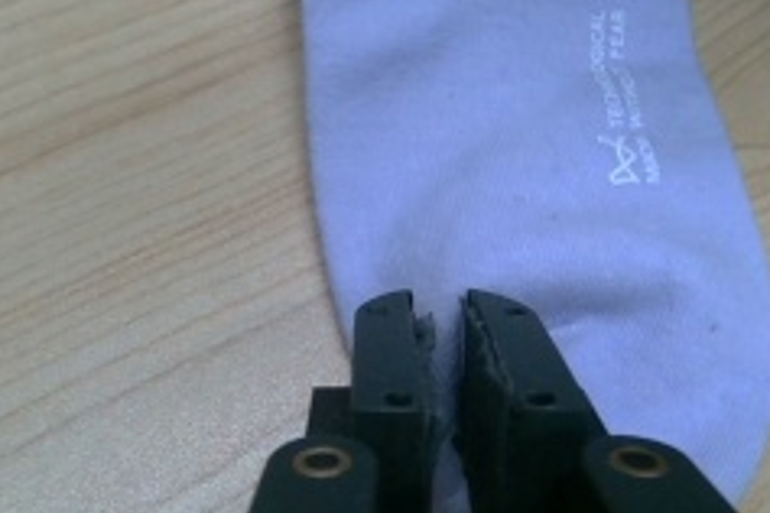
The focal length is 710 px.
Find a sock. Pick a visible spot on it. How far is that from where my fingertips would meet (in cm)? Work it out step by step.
Where the fingertips would meet: pixel (427, 358), depth ≈ 11.4 cm
Sock: pixel (527, 173), depth ≈ 11.5 cm
Forward = object depth − fingertip depth = 11.5 − 11.4 = 0.1 cm
Right of the fingertips ≈ 1.7 cm
Down from the fingertips ≈ -3.0 cm
Total distance = √(forward² + right² + down²) = √(0.1² + 1.7² + (-3.0)²) = 3.4 cm
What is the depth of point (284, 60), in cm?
14.1
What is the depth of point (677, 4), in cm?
14.5
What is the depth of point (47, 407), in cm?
11.3
